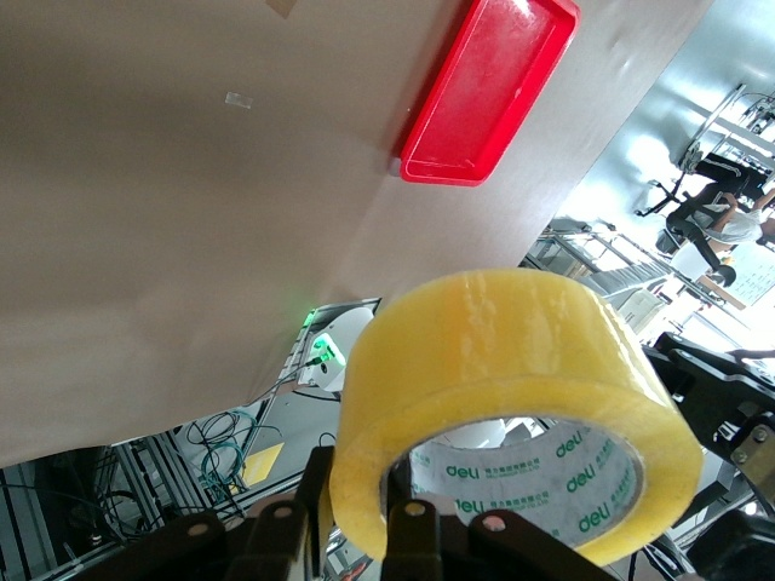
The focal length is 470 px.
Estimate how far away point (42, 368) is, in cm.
60.9
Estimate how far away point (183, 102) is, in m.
0.491
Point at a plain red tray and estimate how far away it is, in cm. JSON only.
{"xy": [510, 45], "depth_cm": 76.6}
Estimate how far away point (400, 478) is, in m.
0.134
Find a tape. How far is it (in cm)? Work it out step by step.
Pixel: (480, 345)
Opposite edges: (341, 409), (683, 420)
Apparent size = sqrt((683 - 341)^2 + (420 - 409)^2) = 342 px
True size ≈ 8.9 cm
Depth = focal length * true size / apparent size = 470 * 8.9 / 342 = 12.2 cm
